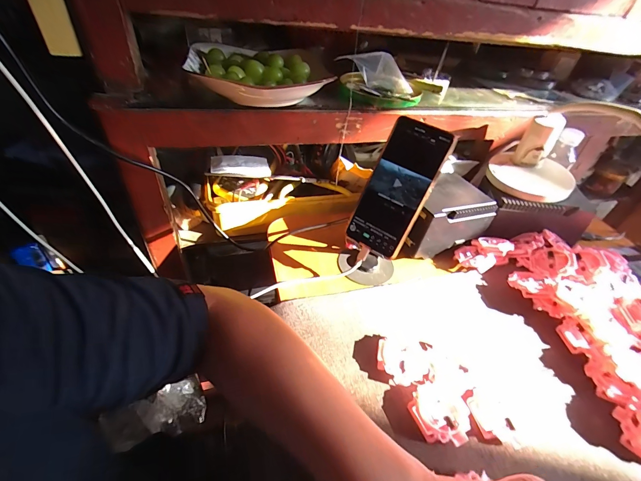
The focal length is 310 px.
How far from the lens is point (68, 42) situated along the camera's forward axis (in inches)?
12.81

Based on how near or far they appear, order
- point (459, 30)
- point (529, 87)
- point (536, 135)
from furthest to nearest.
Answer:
point (529, 87) > point (536, 135) > point (459, 30)

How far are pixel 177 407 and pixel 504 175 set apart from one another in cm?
97.2

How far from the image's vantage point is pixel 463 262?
18.55 inches

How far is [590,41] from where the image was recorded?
49.4 centimetres

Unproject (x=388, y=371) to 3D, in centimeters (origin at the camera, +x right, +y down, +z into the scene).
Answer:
(7.2, 13.8, 32.8)

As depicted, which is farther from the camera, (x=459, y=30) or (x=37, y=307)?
(x=459, y=30)

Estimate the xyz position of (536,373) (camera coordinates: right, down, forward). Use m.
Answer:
(0.246, 0.151, 0.354)

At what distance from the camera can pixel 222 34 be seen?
48.2 centimetres

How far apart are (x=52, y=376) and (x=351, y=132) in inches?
16.84

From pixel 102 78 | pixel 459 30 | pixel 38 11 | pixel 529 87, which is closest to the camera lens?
pixel 38 11

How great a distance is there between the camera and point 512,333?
1.288 ft

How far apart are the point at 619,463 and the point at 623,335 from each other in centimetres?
16.3

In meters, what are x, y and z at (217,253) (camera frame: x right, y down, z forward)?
(-0.267, 0.035, 0.803)

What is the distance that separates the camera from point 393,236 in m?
0.393

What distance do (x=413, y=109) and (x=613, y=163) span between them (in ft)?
2.720

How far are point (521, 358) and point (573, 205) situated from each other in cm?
29.6

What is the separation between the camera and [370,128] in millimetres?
472

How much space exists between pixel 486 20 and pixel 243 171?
0.426 metres

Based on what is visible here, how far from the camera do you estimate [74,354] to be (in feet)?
0.640

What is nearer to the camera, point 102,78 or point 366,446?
point 366,446

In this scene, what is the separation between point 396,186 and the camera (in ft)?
1.271
